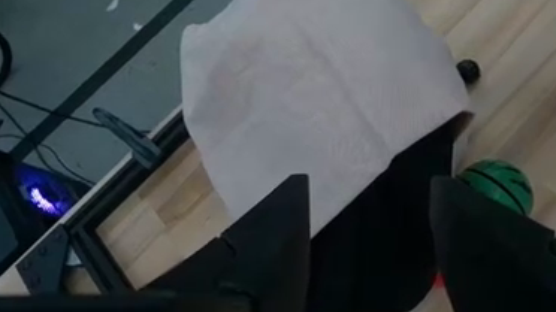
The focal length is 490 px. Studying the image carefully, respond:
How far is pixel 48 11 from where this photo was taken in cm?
187.3

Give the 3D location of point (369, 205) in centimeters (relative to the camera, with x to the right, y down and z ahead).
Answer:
(6.0, 3.2, 31.4)

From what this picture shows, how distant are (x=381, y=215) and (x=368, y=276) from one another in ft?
0.227

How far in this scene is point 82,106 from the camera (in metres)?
1.663

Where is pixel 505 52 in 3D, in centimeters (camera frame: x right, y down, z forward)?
(22.4, -10.1, 44.8)

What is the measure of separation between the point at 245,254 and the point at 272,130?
23.0cm

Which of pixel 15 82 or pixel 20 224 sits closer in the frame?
pixel 20 224

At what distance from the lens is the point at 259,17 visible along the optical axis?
313 mm

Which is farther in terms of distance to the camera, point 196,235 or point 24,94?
point 24,94

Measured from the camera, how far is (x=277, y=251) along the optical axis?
7.3cm

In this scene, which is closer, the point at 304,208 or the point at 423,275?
the point at 304,208

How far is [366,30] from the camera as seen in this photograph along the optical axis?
271mm

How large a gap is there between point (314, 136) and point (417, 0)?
301 millimetres

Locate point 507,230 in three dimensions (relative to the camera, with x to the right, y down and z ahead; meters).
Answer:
(0.036, 0.012, 0.073)

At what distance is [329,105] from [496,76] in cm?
25.7

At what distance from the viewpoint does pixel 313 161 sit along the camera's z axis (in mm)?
274

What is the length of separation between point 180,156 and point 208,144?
0.615ft

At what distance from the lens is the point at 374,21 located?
27.4cm

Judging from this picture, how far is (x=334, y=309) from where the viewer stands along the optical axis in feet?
1.316

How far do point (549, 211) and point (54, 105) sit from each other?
165.2cm

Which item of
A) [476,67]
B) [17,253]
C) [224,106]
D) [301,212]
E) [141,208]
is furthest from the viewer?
[17,253]

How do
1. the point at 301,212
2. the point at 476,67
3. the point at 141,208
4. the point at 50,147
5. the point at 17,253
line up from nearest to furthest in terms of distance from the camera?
the point at 301,212 < the point at 476,67 < the point at 141,208 < the point at 17,253 < the point at 50,147

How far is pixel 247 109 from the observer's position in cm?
31.4
